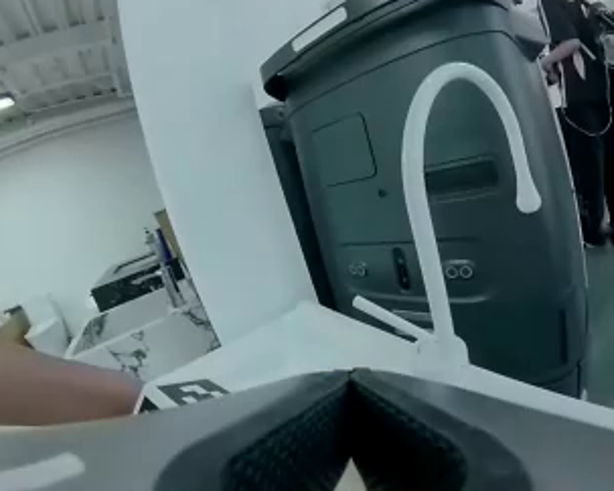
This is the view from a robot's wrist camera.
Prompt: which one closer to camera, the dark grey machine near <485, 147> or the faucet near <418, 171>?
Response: The faucet, by the look of it.

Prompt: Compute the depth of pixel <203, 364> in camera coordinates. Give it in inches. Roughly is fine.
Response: It's about 23 inches away.

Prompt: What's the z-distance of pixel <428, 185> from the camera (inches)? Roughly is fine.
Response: 19 inches.

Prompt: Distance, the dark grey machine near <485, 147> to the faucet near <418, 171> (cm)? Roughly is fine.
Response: It comes to 29 centimetres.

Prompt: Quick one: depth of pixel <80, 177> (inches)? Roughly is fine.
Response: It's roughly 123 inches from the lens.

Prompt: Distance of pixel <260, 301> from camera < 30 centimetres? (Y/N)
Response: N

